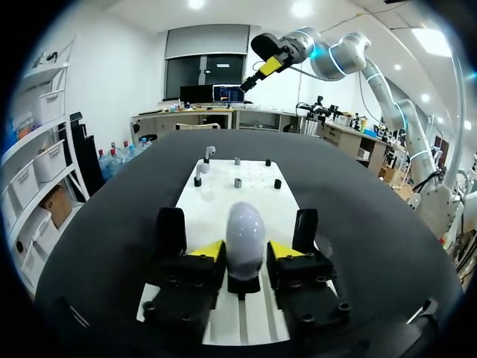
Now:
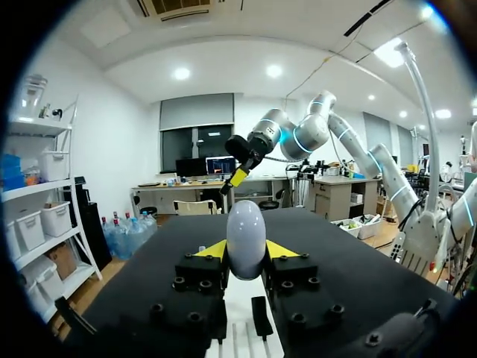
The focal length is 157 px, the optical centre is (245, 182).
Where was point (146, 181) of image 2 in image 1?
[147, 109]
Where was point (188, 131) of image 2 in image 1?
[195, 60]
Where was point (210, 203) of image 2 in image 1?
[214, 126]
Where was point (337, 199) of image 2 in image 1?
[345, 147]
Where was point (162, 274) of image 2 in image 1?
[153, 184]
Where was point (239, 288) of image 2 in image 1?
[262, 201]
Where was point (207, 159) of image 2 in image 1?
[214, 87]
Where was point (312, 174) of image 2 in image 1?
[324, 116]
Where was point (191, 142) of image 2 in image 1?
[198, 70]
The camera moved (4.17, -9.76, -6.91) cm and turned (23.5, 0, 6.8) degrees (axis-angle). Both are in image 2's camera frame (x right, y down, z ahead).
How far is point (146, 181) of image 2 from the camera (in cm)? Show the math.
Same point in image 1: (147, 109)
Lens distortion: too large to triangulate
Estimated depth ≈ 259.8 cm
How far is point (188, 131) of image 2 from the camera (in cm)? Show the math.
Same point in image 1: (195, 60)
Lens distortion: too large to triangulate
Estimated depth ≈ 286.7 cm
